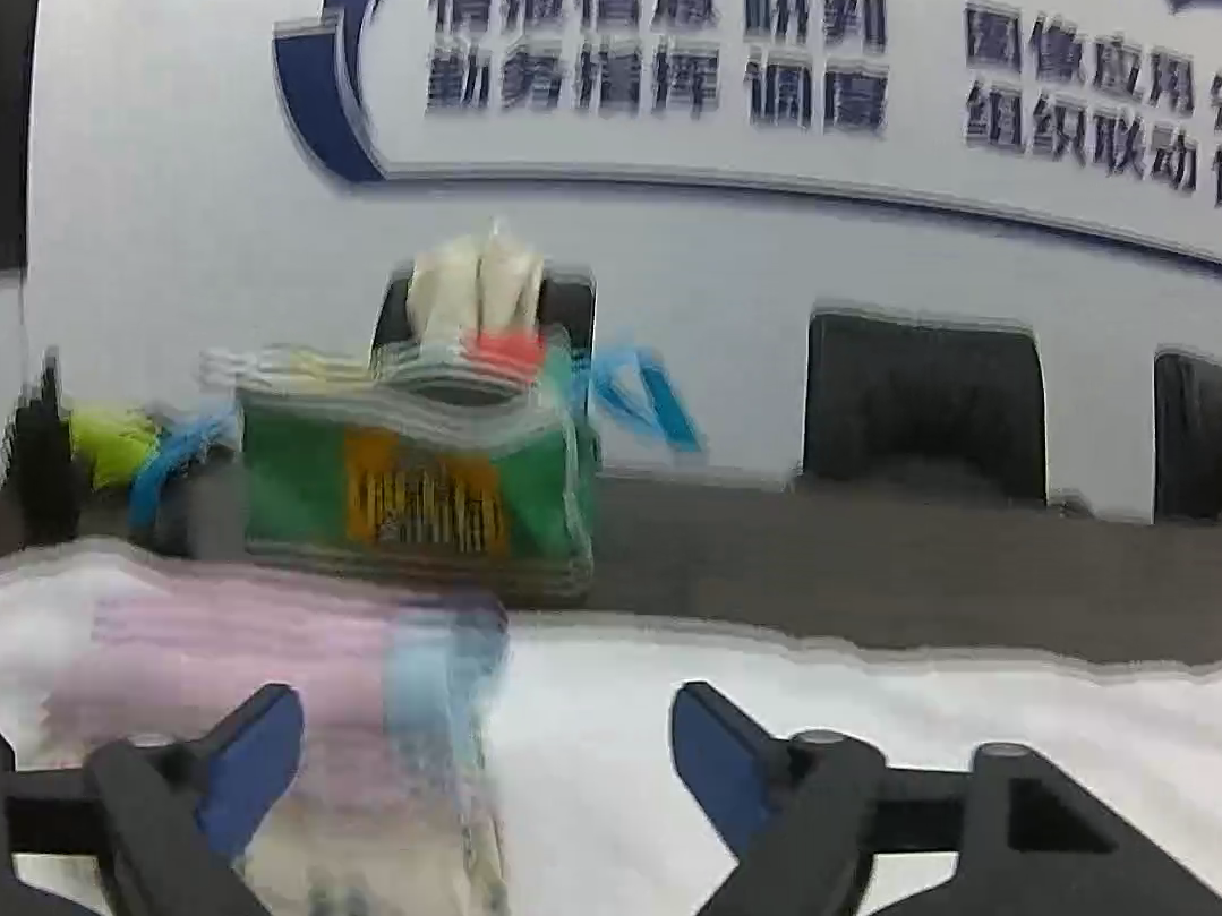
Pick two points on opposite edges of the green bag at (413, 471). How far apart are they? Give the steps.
Actual size ≈ 17.0 cm
Endpoints: (411, 348), (415, 577)
Apparent size = √((415 - 411)² + (577 - 348)²) = 229 px
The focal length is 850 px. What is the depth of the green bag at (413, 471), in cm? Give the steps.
Distance from the camera = focal length · actual size / apparent size = 850 · 17.0 / 229 = 63.1 cm
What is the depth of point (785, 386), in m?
2.36
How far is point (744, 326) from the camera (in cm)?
234.7
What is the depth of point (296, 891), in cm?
26.6
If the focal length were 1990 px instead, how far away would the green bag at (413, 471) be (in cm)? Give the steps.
Distance from the camera = focal length · actual size / apparent size = 1990 · 17.0 / 229 = 147.7 cm
